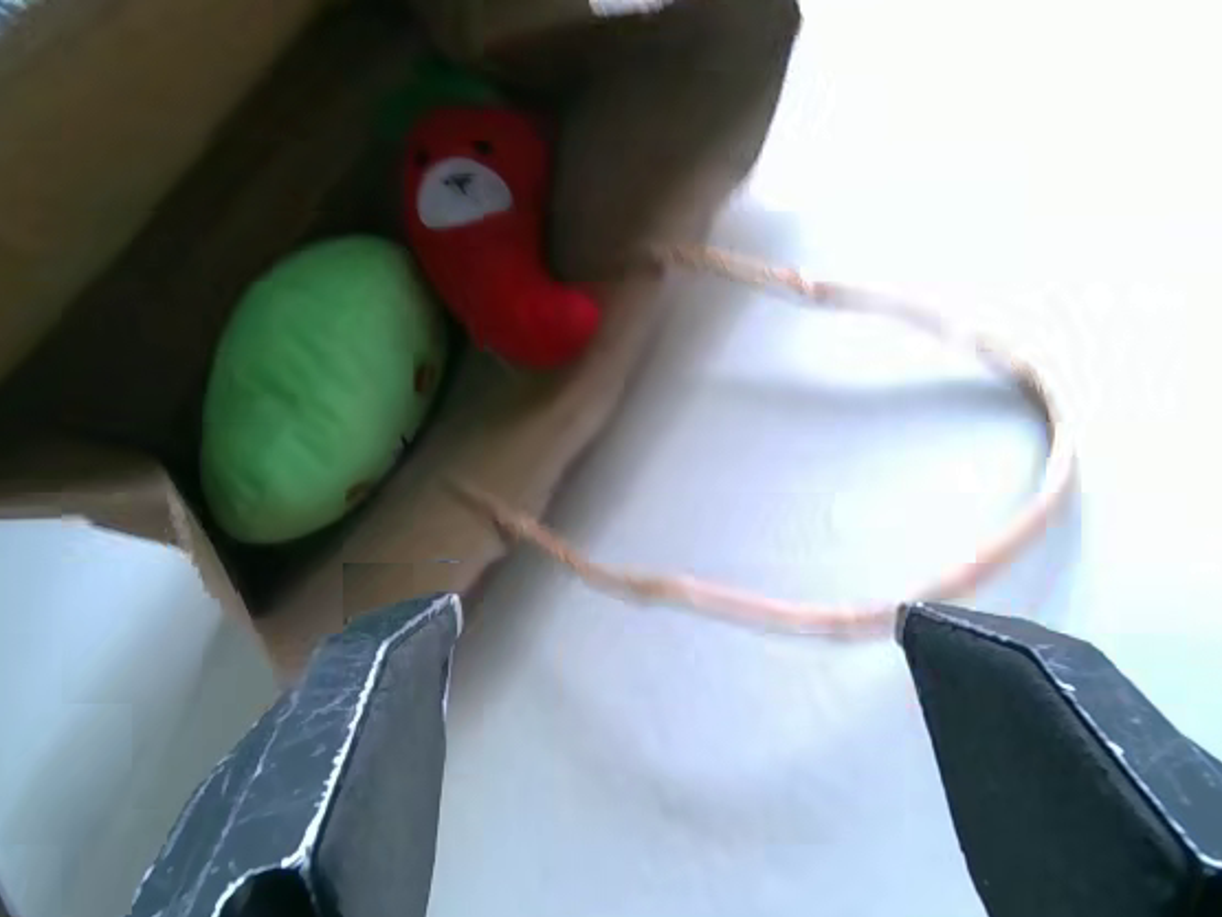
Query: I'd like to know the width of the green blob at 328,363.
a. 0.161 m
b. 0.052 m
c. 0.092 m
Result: b. 0.052 m
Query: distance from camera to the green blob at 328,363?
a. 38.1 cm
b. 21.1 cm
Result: b. 21.1 cm
